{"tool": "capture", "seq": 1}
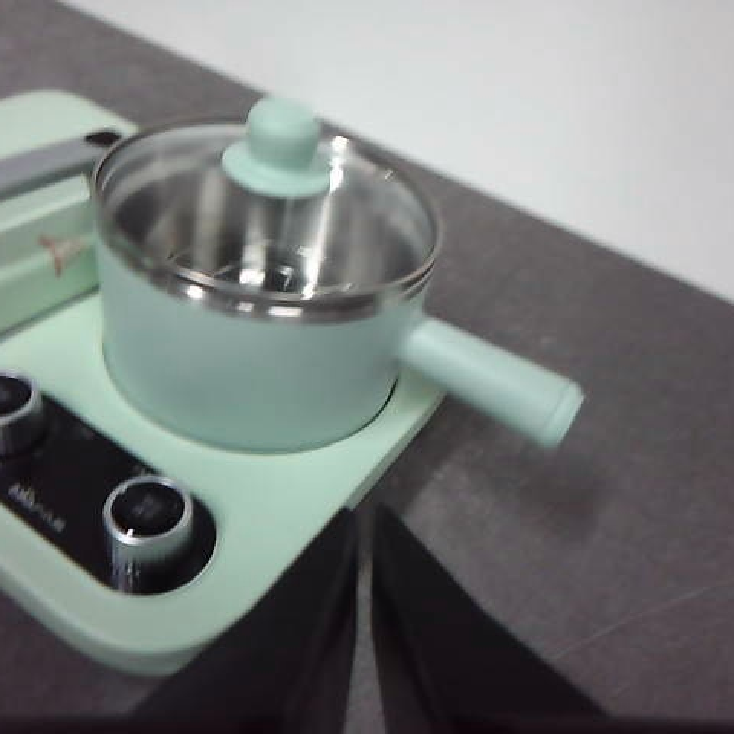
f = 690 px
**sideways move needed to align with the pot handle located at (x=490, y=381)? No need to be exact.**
Best guess: 55mm to the right.

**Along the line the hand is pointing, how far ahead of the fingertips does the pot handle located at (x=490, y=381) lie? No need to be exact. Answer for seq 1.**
About 171mm, forward only.

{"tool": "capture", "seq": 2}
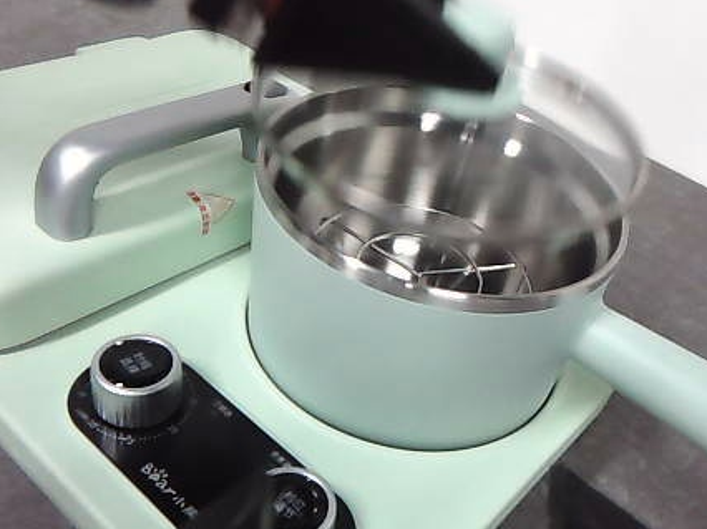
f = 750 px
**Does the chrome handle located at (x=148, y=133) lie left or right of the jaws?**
The answer is left.

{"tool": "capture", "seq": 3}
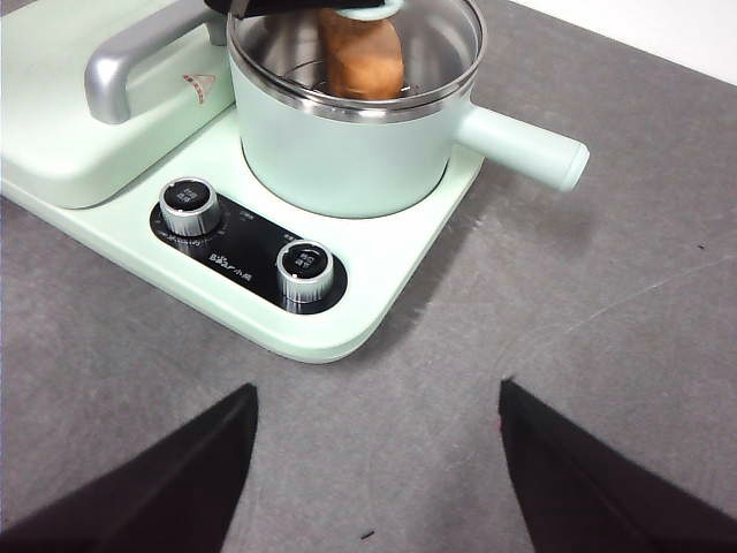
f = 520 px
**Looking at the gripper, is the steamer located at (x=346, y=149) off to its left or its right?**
Left.

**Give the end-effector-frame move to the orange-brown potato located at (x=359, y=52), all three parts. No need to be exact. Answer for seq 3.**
It's 11mm to the left, 84mm up and 242mm forward.

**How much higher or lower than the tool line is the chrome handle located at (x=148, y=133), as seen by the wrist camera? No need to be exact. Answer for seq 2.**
Just 29mm up.

